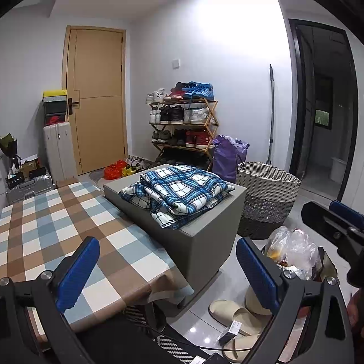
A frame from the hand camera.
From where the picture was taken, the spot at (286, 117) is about 1.005 m away.
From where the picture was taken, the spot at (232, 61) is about 1.169 m away.
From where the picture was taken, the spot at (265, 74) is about 1.006 m away.
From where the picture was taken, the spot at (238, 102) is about 1.254 m away.
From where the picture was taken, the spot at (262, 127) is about 1.163 m away.
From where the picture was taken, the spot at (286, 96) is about 0.949 m away.
